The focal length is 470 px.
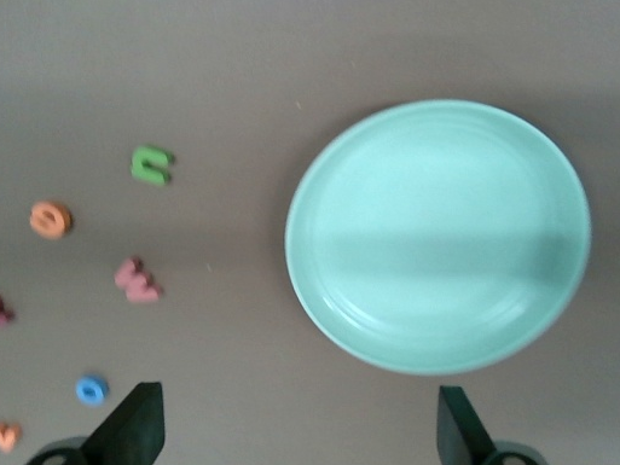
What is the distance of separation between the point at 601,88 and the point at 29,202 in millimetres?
403

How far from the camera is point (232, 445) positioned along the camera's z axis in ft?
1.425

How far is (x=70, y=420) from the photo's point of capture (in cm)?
44.4

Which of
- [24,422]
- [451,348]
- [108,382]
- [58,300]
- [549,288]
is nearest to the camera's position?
[549,288]

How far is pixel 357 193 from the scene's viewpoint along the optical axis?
316 mm

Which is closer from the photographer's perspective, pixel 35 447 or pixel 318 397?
pixel 318 397

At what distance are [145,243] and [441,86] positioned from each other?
0.241m

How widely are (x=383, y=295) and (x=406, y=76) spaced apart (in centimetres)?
15.5

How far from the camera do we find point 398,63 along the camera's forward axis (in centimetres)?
28.7

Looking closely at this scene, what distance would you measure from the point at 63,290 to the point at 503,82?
0.363 metres

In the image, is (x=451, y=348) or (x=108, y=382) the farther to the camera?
(x=108, y=382)

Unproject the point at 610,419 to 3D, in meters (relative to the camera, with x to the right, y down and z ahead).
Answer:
(0.252, 0.157, 0.376)

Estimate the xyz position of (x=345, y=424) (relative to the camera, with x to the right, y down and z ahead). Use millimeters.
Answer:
(31, 168, 410)

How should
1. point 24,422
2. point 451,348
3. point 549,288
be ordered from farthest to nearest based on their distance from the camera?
1. point 24,422
2. point 451,348
3. point 549,288

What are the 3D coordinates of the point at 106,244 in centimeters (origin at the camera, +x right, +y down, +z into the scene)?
(-15.4, 0.9, 36.4)

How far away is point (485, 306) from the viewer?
13.36 inches

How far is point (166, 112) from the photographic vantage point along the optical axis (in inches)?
12.50

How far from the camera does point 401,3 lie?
0.274 metres

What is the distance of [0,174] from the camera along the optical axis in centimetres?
35.0

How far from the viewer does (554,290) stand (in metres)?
0.314

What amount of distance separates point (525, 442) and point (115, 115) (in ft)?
1.376

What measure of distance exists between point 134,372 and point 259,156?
0.746 ft

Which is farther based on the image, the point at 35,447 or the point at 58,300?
the point at 35,447
